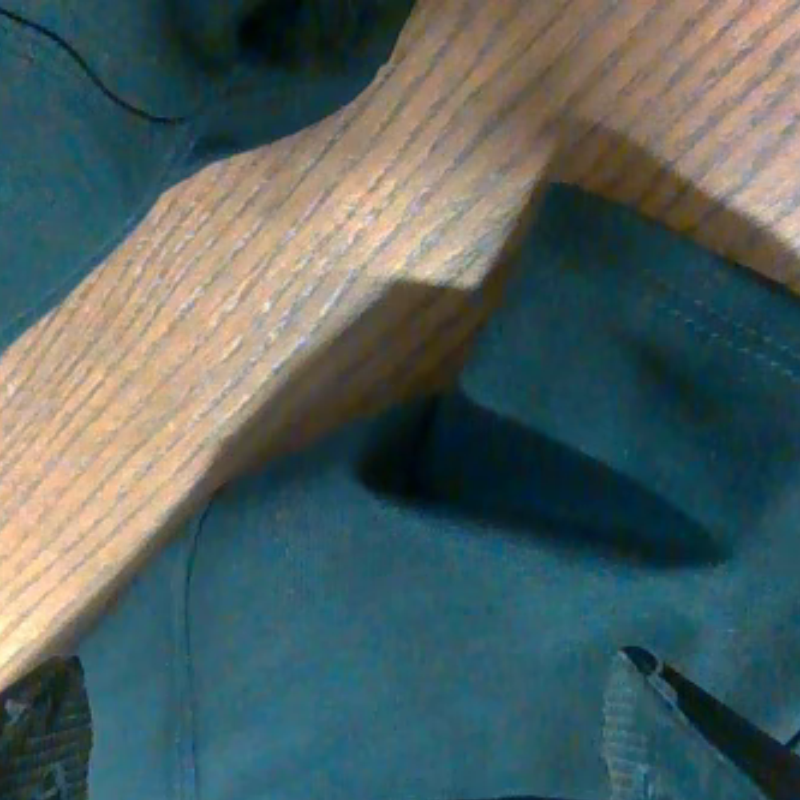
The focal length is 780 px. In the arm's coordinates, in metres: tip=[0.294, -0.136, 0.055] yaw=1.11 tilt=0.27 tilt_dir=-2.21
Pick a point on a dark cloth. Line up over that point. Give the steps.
Dark cloth: pixel (681, 484)
Where the gripper would land: (410, 535)
Error right in the picture ≈ 0.042 m
Error up in the picture ≈ 0.015 m
Picture right, in the arm's axes = (cos(yaw), sin(yaw)) = (cos(1.11), sin(1.11)) = (0.445, 0.896)
Picture up, in the arm's axes = (-sin(yaw), cos(yaw)) = (-0.896, 0.445)
Move = error right * picture right + error up * picture up = 0.042 * (0.445, 0.896) + 0.015 * (-0.896, 0.445) = (0.005, 0.044) m
Goal = tip + move = (0.294, -0.136) + (0.005, 0.044) = (0.299, -0.092) m
Length of the move = sqrt(0.005^2 + 0.044^2) = 0.044 m
Lined up to begin with (within 0.02 m)? 0.044 >= 0.02, so no
